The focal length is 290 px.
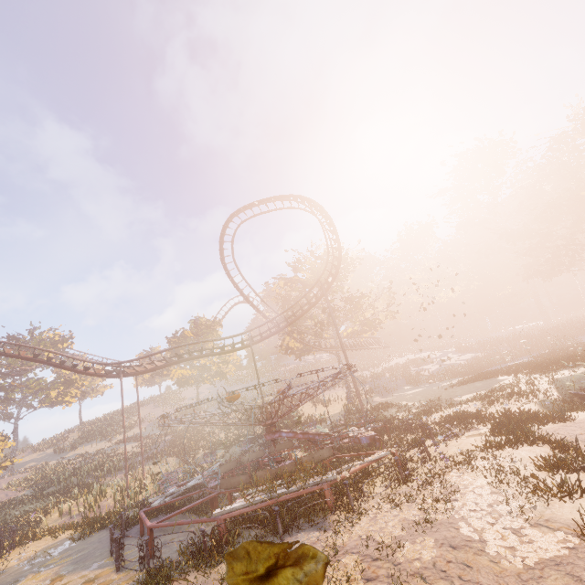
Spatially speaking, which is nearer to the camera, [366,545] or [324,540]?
[366,545]

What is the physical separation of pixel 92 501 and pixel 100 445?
3088cm

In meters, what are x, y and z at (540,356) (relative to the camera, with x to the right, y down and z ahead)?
(23.25, 6.04, 27.41)

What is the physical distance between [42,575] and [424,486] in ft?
44.6

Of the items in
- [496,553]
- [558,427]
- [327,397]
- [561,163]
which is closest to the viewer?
[496,553]

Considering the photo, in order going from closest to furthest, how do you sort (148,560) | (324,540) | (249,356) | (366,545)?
(366,545) → (324,540) → (148,560) → (249,356)

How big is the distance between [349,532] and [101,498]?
2188cm

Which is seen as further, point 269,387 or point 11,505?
point 269,387

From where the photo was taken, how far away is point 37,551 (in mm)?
13797

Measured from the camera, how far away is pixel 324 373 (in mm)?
64188

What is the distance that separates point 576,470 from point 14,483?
158 ft

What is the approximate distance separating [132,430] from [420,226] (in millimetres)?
68480

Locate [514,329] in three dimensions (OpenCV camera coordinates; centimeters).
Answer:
(4518, 755, 5962)

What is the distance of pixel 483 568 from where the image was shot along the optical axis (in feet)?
15.9

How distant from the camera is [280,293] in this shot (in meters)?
39.9

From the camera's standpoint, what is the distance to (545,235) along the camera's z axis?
4700 centimetres

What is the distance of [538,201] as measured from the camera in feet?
176

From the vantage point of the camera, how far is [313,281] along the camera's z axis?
3544cm

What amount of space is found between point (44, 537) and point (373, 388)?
33.5 m

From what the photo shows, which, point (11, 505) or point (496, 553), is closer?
point (496, 553)

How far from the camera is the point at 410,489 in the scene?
8242mm

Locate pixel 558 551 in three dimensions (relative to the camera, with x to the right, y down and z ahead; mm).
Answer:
(4480, 4357, 4918)

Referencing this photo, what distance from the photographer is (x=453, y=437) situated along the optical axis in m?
11.3
